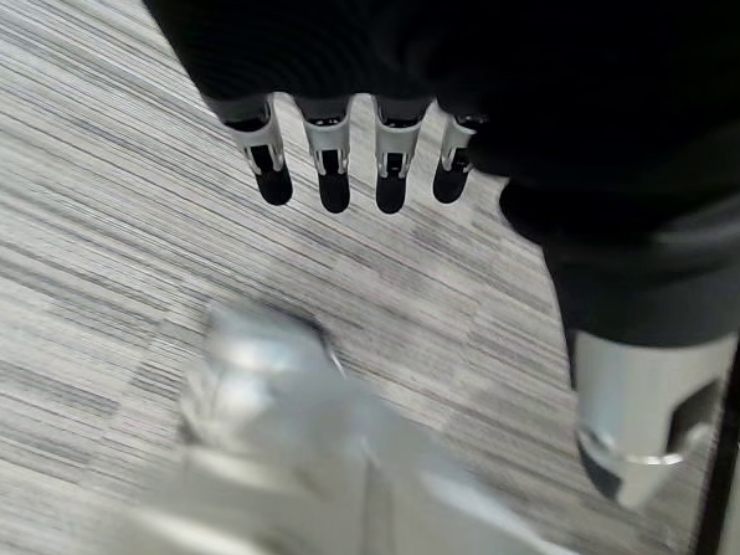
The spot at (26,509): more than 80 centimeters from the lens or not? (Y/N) N
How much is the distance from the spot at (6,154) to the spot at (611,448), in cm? ~77.5 centimeters
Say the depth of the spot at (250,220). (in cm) ~62.3 centimeters
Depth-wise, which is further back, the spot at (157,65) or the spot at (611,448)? The spot at (157,65)
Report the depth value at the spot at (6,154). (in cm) ~57.2 centimeters
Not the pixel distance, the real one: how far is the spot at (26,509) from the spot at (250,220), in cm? ~48.7 centimeters
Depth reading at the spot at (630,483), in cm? ~7.8 centimeters
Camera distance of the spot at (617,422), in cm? ~7.0 centimeters
